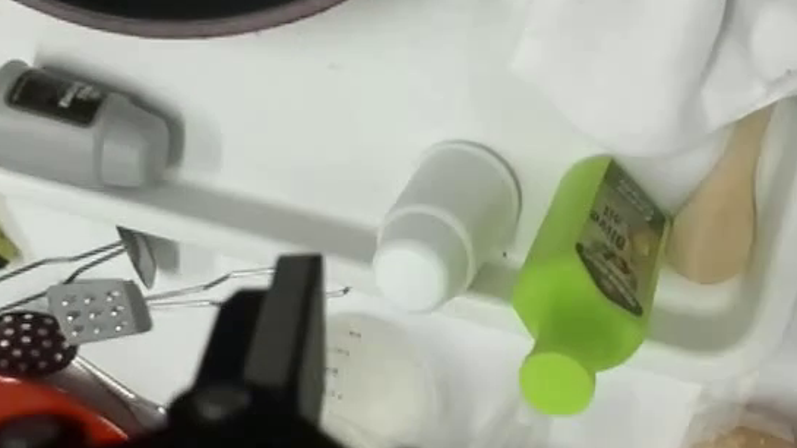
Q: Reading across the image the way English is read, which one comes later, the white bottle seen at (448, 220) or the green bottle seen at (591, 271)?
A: the green bottle
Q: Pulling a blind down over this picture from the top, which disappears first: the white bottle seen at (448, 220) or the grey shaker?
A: the grey shaker
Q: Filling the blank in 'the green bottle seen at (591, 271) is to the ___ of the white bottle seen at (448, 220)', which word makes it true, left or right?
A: right
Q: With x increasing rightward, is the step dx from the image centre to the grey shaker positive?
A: no
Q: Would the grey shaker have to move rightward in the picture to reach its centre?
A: yes
